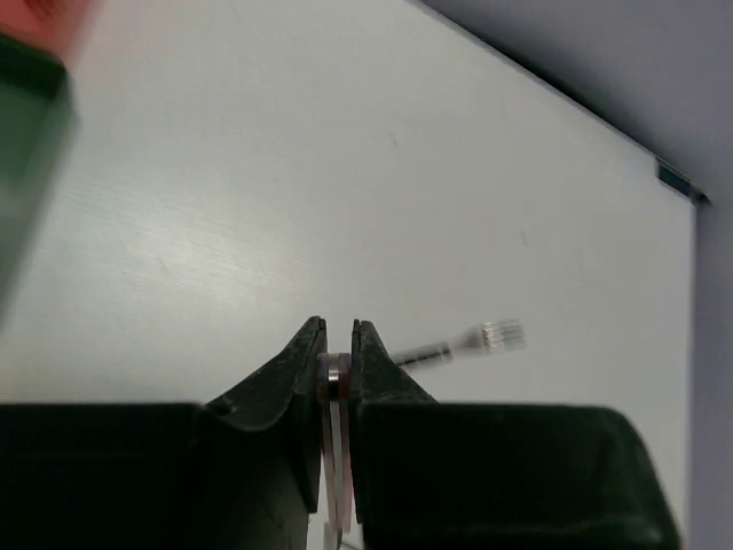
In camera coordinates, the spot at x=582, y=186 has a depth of 24 in.
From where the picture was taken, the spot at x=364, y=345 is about 5 in away.
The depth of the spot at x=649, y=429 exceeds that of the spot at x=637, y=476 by 24 in.
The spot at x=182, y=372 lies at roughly 14 in from the camera.
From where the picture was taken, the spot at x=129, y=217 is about 14 in away.
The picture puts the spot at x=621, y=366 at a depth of 24 in.
